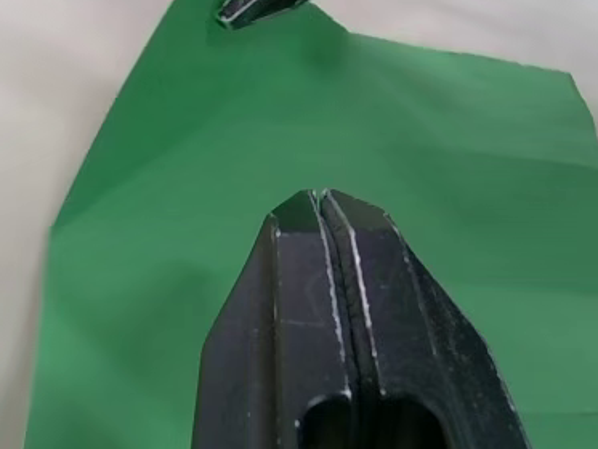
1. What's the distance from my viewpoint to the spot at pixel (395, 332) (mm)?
Around 65 mm
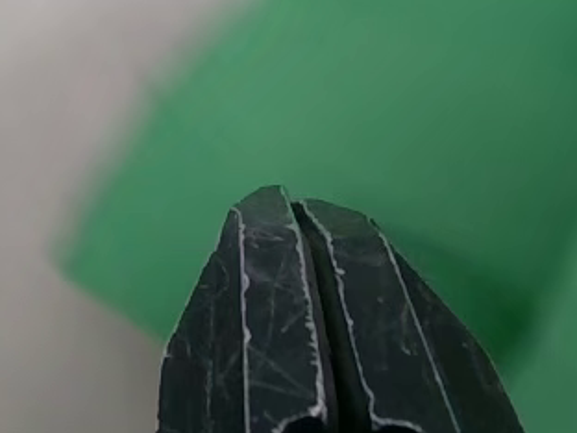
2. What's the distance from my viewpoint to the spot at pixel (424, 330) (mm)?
Around 69 mm
